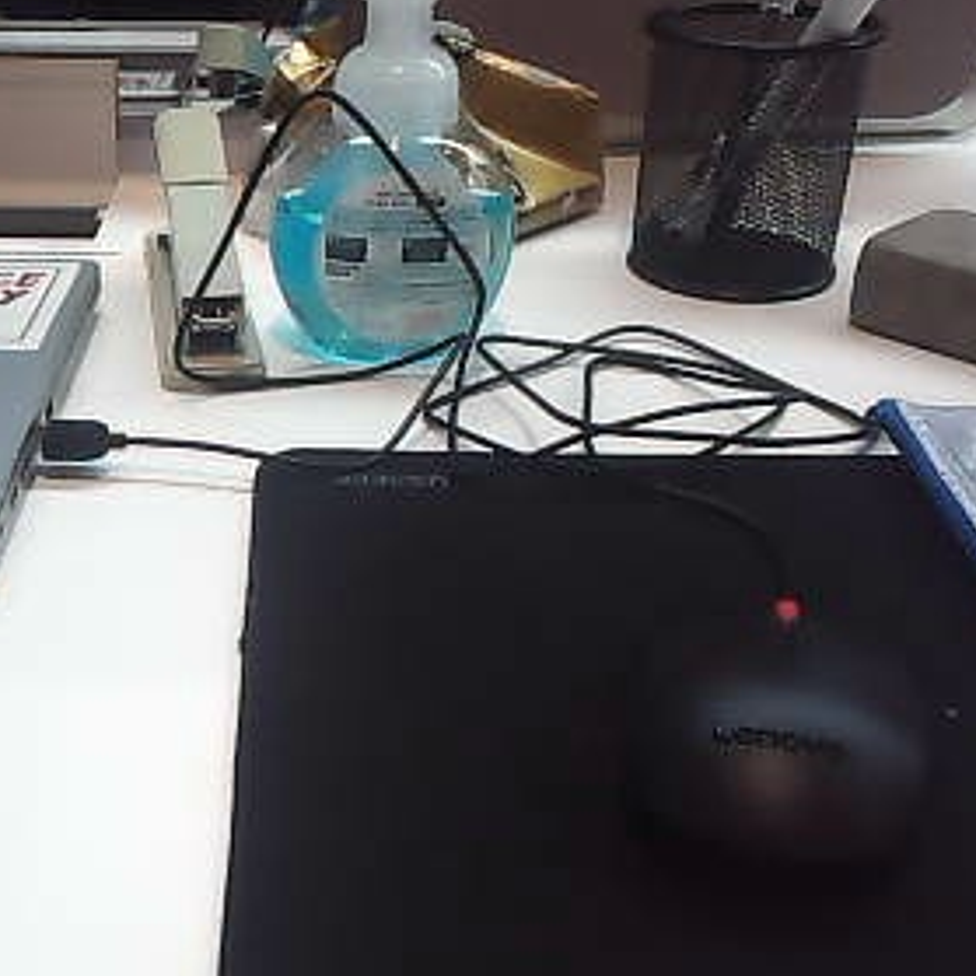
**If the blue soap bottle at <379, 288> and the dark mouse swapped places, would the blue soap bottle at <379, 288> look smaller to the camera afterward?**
no

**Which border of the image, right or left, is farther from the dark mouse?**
left

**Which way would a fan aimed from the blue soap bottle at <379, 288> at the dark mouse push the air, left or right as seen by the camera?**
right

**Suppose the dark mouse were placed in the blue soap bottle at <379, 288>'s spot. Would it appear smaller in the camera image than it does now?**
yes

